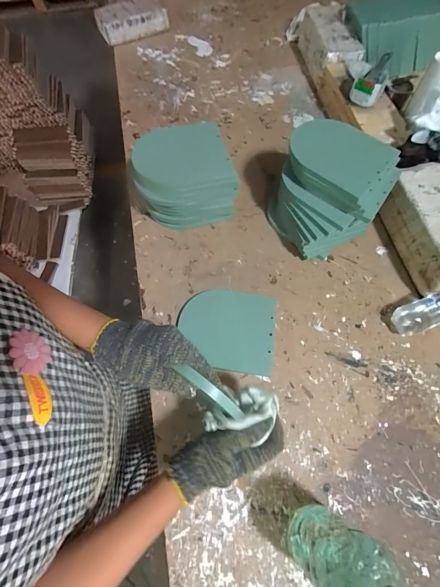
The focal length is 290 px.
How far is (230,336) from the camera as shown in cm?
53.4

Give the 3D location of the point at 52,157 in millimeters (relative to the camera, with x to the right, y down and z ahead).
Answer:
(-836, -678, 1454)

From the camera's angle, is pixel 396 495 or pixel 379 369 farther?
pixel 379 369

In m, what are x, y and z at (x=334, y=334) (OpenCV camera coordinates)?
(0.214, 0.077, 0.549)

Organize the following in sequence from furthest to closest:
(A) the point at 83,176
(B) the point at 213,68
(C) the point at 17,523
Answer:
1. (A) the point at 83,176
2. (B) the point at 213,68
3. (C) the point at 17,523

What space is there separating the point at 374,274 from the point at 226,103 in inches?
24.73

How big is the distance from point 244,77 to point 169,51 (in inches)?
11.85

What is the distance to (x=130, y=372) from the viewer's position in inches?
13.49

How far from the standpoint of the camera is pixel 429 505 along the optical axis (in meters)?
0.449

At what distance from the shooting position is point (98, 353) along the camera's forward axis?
351mm

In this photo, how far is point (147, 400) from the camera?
60.4cm

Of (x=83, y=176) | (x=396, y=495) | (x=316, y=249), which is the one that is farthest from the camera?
(x=83, y=176)

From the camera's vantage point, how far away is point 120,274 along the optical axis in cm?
155.6

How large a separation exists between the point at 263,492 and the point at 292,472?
5.2 cm

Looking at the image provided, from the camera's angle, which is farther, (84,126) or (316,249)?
(84,126)

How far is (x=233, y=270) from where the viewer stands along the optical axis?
59.3cm

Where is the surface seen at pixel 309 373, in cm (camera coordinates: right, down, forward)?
(15.7, 14.0, 51.8)

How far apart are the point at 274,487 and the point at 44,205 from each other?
169.8 centimetres

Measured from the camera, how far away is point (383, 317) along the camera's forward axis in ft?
1.849

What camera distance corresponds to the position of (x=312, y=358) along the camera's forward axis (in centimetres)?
52.9

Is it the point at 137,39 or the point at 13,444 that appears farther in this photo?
the point at 137,39

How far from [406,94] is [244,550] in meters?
0.988

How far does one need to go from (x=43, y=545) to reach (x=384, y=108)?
936mm
